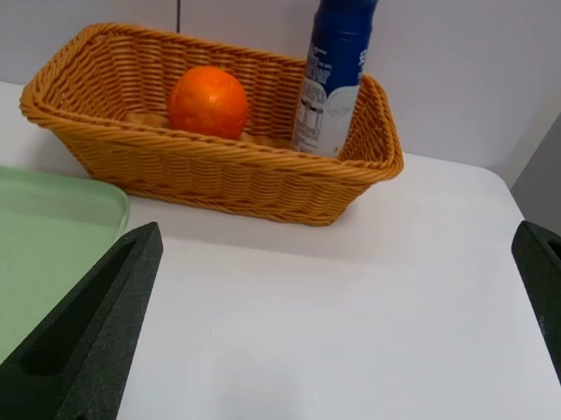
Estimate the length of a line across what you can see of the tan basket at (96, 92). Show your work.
True span ≈ 28.9 cm
Edge pixels: (25, 86), (402, 165)
Span in the image = √((402 - 25)² + (165 - 86)²) = 385 px
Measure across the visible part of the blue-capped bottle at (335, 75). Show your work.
True span ≈ 4.5 cm
Edge pixels: (305, 69), (359, 80)
Span in the image = √((359 - 305)² + (80 - 69)²) = 55 px
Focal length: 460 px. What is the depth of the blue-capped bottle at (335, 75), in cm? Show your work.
Distance = focal length × true span / span in the image = 460 × 4.5 / 55 = 37.6 cm
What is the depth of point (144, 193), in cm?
39.8
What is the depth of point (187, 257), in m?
0.365
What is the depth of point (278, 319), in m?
0.339
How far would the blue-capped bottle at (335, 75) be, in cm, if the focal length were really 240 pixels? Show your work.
Distance = focal length × true span / span in the image = 240 × 4.5 / 55 = 19.6 cm
